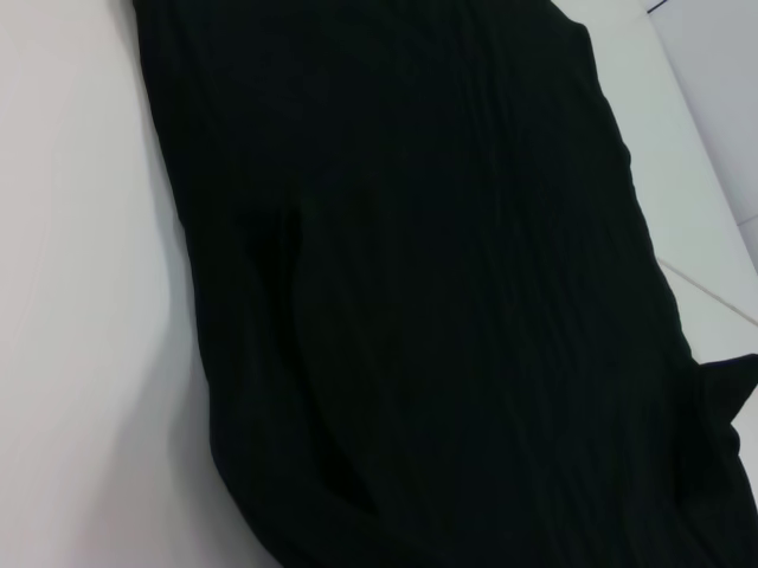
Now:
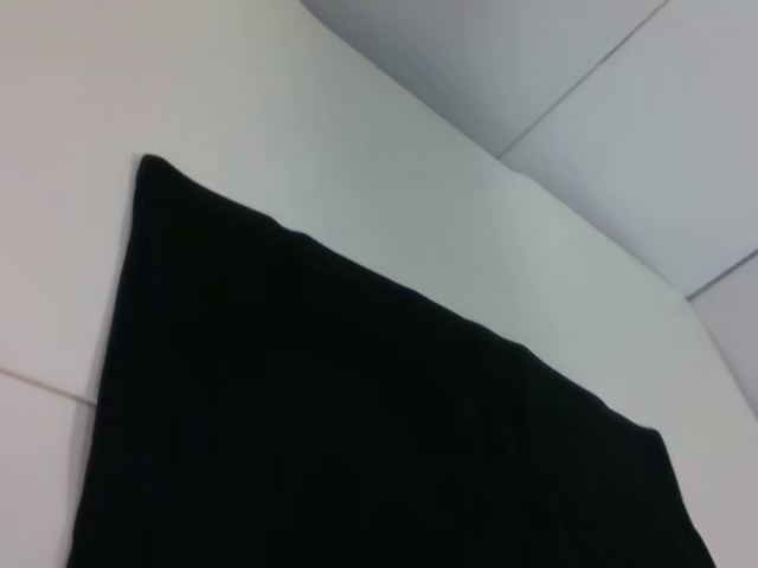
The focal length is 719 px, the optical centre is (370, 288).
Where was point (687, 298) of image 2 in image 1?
[647, 11]
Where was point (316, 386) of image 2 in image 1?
out of view
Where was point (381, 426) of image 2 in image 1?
[405, 37]
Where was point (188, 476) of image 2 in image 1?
[264, 25]
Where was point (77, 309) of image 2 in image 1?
out of view
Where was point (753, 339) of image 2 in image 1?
[704, 50]
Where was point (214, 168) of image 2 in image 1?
out of view
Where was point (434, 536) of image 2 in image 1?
[451, 129]
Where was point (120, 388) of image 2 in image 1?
out of view
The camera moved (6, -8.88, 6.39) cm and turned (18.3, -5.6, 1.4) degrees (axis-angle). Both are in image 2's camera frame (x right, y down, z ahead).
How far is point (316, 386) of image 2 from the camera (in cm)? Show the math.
Same point in image 1: out of view, so can't triangulate
Depth ~ 39.8 cm
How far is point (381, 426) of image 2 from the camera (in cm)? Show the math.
Same point in image 1: (405, 37)
Lens distortion: small
With the camera's turn undone = (405, 37) rotated by (-18.3, 5.6, -1.4) degrees = (469, 274)
Parallax in y = 274 - 426 = -152 px
Pixels from centre = 274 - 288 = -14 px
Depth = (focal length * move down - pixels from centre * move ahead) / parallax = (719 * (-8.88) - (-14) * 6.39) / (-152) = (-6384.72 - (-89.46)) / (-152) = -6295.26 / (-152) = 41.4 cm
